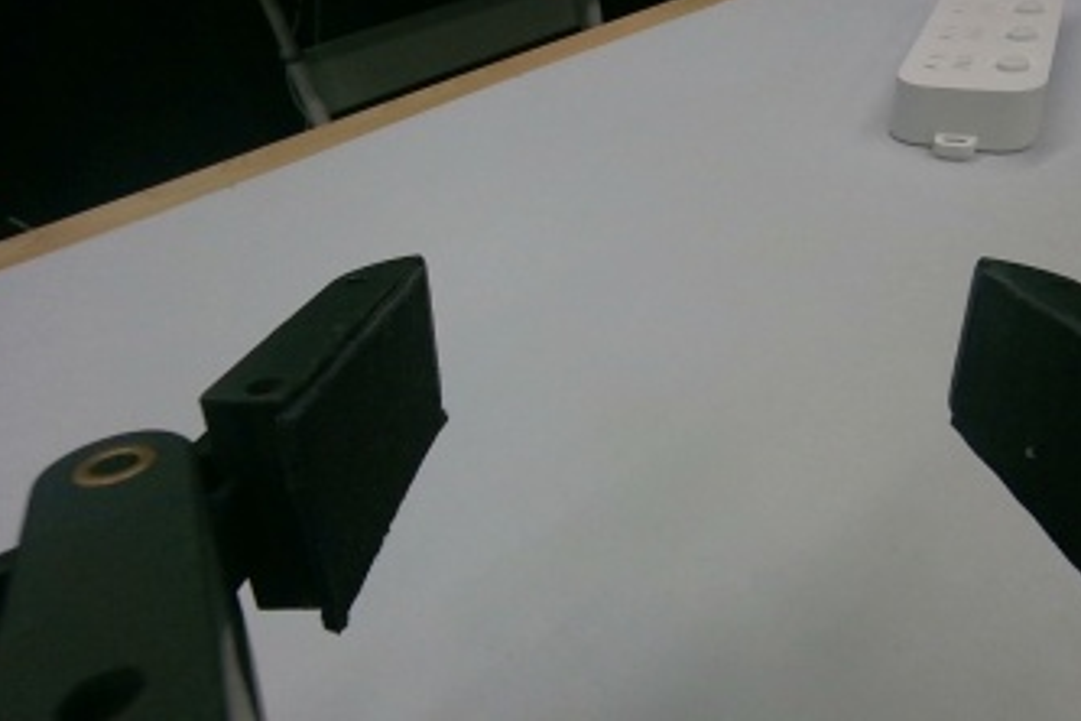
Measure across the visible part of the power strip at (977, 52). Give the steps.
Actual size ≈ 7.0 cm
Endpoints: (916, 41), (1050, 66)
Apparent size = √((1050 - 916)² + (66 - 41)²) = 136 px
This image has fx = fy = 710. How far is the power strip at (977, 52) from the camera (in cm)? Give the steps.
Distance from the camera = focal length · actual size / apparent size = 710 · 7.0 / 136 = 36.5 cm
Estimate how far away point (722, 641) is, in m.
0.178
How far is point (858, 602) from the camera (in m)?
0.181
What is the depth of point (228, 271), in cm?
35.4
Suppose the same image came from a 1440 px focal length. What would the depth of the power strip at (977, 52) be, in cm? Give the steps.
Distance from the camera = focal length · actual size / apparent size = 1440 · 7.0 / 136 = 74.1 cm
